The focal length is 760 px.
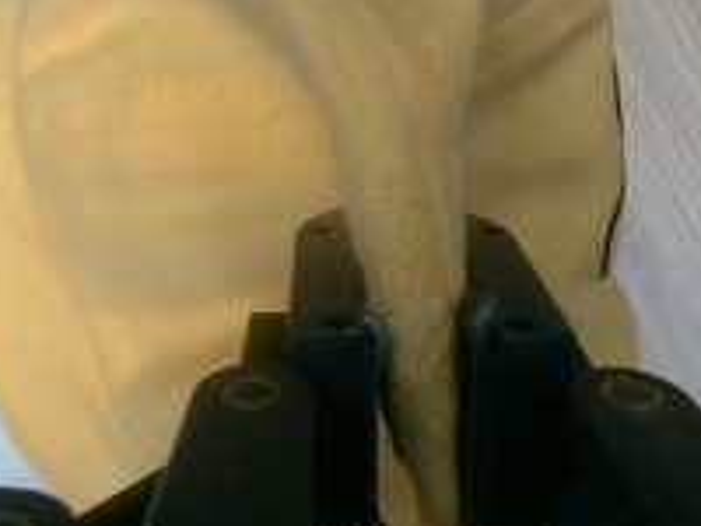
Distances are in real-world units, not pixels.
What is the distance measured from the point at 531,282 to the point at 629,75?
154 mm

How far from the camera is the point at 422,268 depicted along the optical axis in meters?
0.09

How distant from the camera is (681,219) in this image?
8.88 inches

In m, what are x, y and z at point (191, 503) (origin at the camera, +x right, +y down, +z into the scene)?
(-0.012, 0.018, 0.058)

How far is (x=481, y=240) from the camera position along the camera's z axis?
0.10 metres

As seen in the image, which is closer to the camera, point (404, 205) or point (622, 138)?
point (404, 205)

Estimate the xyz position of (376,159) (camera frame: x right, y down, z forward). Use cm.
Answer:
(0.3, -1.2, 8.6)

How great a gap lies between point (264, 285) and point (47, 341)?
68 mm

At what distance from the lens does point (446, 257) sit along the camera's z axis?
3.51 inches

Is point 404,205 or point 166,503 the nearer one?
point 166,503

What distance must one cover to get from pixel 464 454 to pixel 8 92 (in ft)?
0.48

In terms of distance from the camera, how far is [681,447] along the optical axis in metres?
0.07

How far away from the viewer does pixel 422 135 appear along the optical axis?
87mm

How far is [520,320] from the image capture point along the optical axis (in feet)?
0.27

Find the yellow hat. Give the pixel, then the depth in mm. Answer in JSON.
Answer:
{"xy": [418, 278], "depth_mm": 87}

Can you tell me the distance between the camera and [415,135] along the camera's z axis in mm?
87

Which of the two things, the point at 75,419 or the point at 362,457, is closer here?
the point at 362,457
